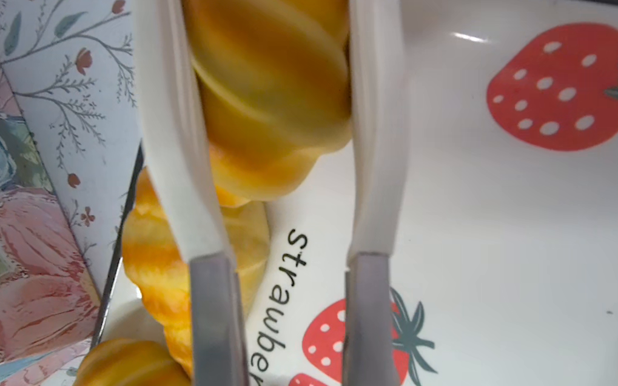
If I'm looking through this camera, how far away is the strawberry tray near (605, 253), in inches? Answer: It's about 6.4 inches away.
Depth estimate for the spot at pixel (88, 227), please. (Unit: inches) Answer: The depth is 10.6 inches.
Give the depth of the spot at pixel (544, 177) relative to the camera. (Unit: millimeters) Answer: The camera is 171 millimeters from the spot at pixel (544, 177).
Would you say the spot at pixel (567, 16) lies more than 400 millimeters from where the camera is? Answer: no
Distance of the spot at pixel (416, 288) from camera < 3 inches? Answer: no
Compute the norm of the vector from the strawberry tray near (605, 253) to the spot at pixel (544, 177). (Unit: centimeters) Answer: Looks like 3.6 centimeters.
